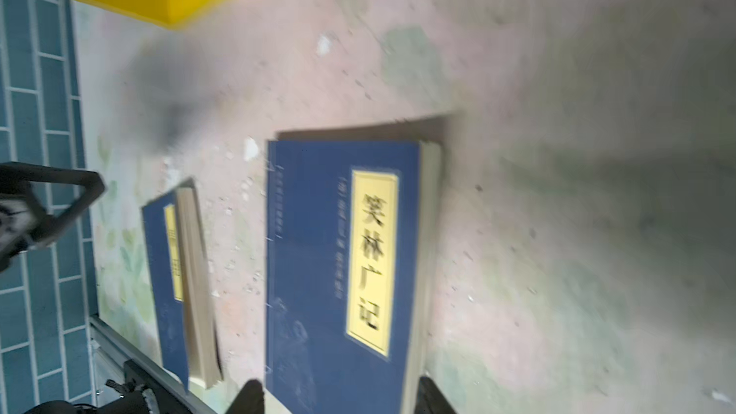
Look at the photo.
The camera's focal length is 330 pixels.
[request] Report the distance the yellow title label at [372, 239] lies ahead of the fingertips along the gripper's heading. No need to be exact.
[reply] 92 mm
[request] Advance the TCP 300 mm along its approach direction: would it remain short of the blue cover at [169, 309]? Write 1 for yes and 0 for no.
[reply] 0
[request] Current distance from fingertips to the book at [169, 215]? No need to be exact.
[reply] 305 mm
[request] Gripper needs to go left or right to reach the blue cover at [169, 309]?
[reply] Left
[request] how much left or right till im lined up with the yellow title label at [372, 239]
No need to be exact.
[reply] Right: 24 mm
